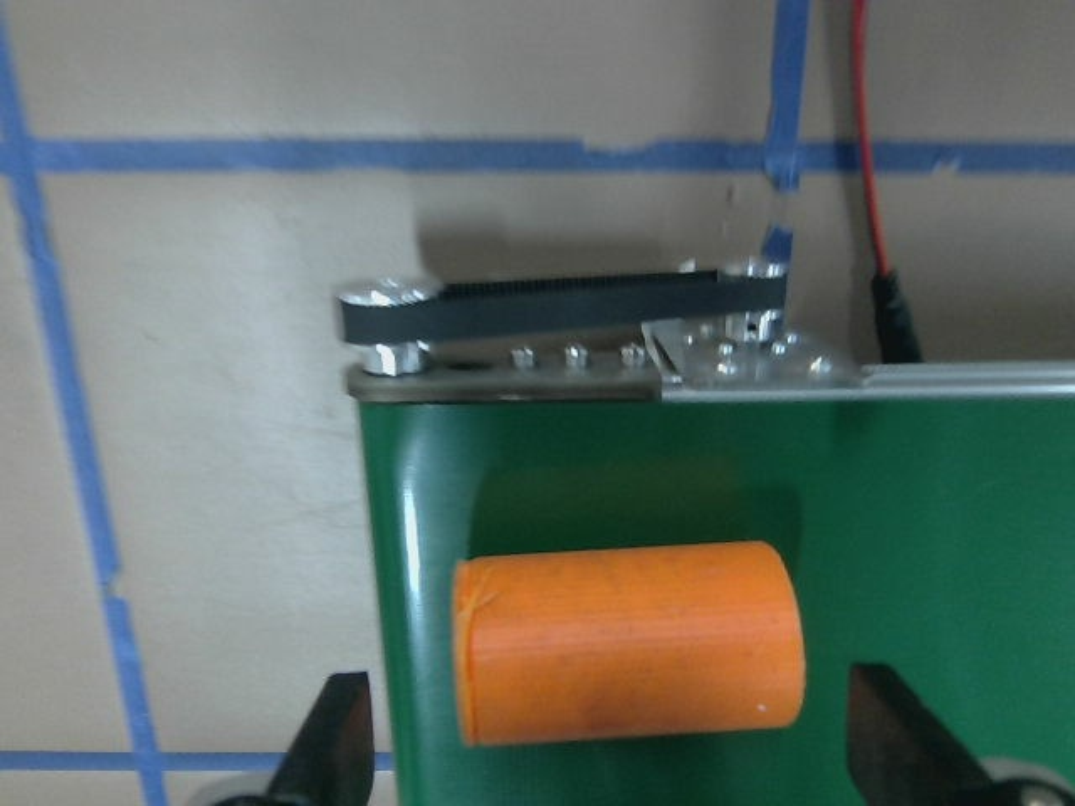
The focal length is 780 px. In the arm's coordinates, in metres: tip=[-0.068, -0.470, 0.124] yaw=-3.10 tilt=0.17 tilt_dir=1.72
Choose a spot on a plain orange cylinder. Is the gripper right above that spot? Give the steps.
Plain orange cylinder: pixel (632, 637)
Spot straight below the gripper: (592, 614)
Error right in the image ≈ 0.009 m
Error up in the image ≈ -0.004 m
Image right, in the arm's axes = (cos(yaw), sin(yaw)) = (cos(-3.10), sin(-3.10)) = (-0.999, -0.042)
Image up, in the arm's axes = (-sin(yaw), cos(yaw)) = (0.042, -0.999)
Move = error right · image right + error up · image up = 0.009 · (-0.999, -0.042) + (-0.004) · (0.042, -0.999) = (-0.009, 0.004) m
Target = tip + move = (-0.068, -0.470) + (-0.009, 0.004) = (-0.077, -0.466) m
Length of the move = √((-0.009)² + 0.004²) = 0.010 m
Lined up (within 0.02 m)? 0.010 < 0.02, so yes
